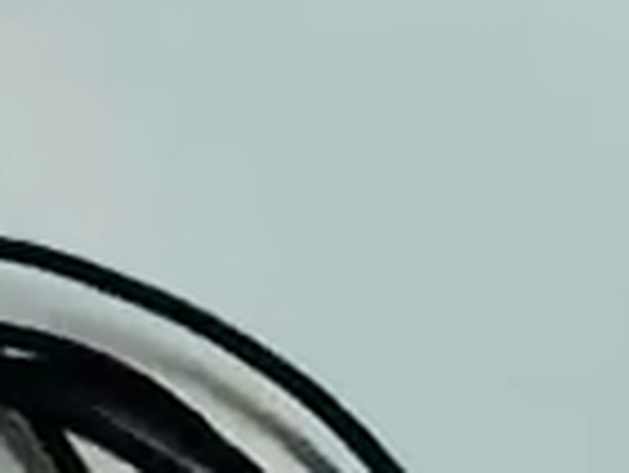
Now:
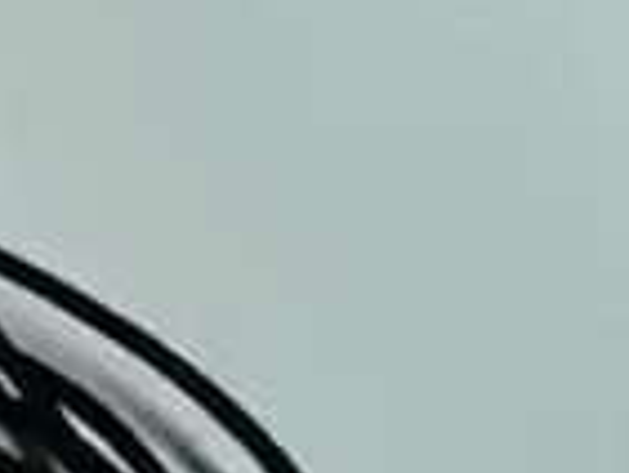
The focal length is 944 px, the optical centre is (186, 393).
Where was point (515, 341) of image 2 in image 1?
out of view
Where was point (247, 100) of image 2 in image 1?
[522, 31]
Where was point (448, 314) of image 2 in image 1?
out of view
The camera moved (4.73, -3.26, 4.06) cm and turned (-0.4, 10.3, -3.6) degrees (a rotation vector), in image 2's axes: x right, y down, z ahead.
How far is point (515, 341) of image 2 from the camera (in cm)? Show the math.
In image 1: out of view, so can't triangulate
Depth by eye ~ 21.1 cm
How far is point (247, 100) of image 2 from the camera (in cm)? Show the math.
In image 1: (522, 31)
Lens distortion: too large to triangulate
Depth by eye ~ 24.4 cm
